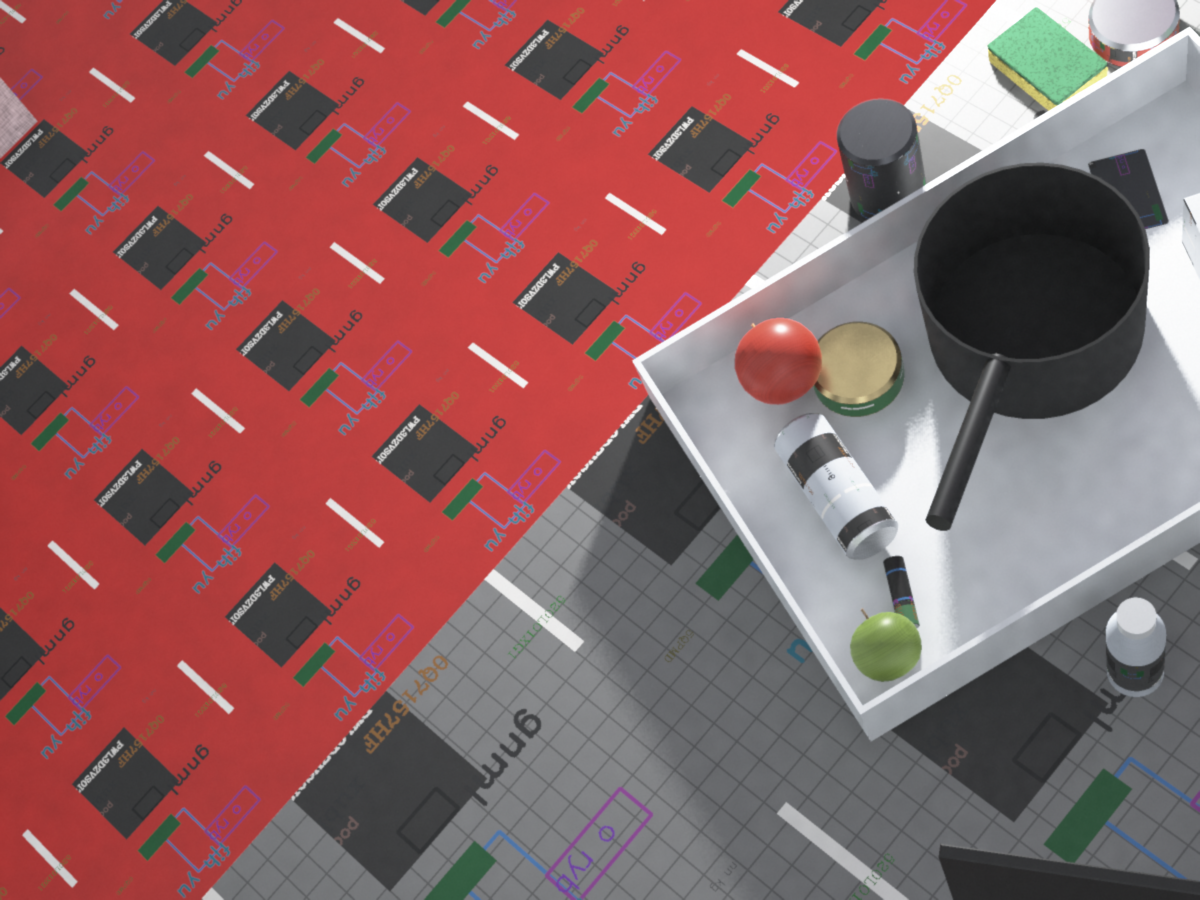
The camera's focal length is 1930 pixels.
Question: What's the difference between how far the spot at (x=66, y=405) is and how far the spot at (x=1175, y=296) is from the camera?
[a] 1.38 m [b] 2.02 m
Answer: a

Question: Would you say the pot at (x=1029, y=299) lies more than 0.83 m from where the camera is?
[a] No [b] Yes
Answer: b

Question: How far does the can at (x=880, y=155) lie from the point of view of this shot?
[a] 1.76 m [b] 3.40 m
Answer: a

Question: From the camera's point of view, is the spot at (x=886, y=411) or the spot at (x=693, y=311) farther away?
[a] the spot at (x=886, y=411) [b] the spot at (x=693, y=311)
Answer: b

Question: Work out how far the pot at (x=1029, y=299) is from the can at (x=880, y=155).
[a] 0.19 m [b] 0.09 m
Answer: a

Question: The spot at (x=841, y=523) is how far from the camera?
[a] 3.50 m [b] 0.38 m [c] 0.80 m [d] 1.67 m
Answer: d

Question: In this picture, how far from the camera is the spot at (x=708, y=85)?
[a] 3.09 m [b] 1.73 m
Answer: a

Question: What's the spatial distance between the spot at (x=66, y=405) and the spot at (x=708, y=85)?
[a] 0.77 m [b] 1.73 m [c] 2.59 m [d] 1.16 m
Answer: d

